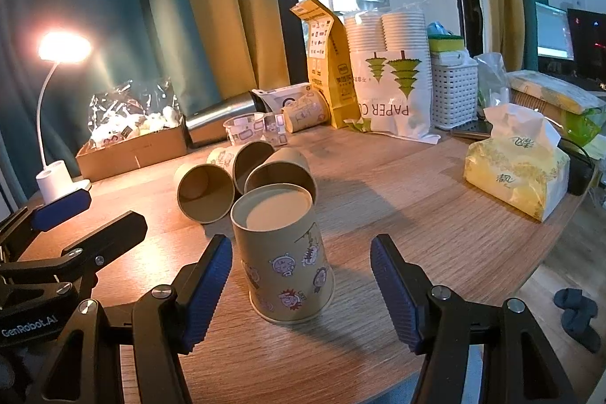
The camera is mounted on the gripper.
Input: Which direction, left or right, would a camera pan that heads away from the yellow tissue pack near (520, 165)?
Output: left
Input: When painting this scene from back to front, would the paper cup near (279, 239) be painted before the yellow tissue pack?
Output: no
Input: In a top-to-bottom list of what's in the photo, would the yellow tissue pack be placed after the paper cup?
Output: no
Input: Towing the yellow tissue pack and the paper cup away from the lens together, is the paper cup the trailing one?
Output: yes
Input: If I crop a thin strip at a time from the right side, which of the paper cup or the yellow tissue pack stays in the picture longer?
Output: the paper cup
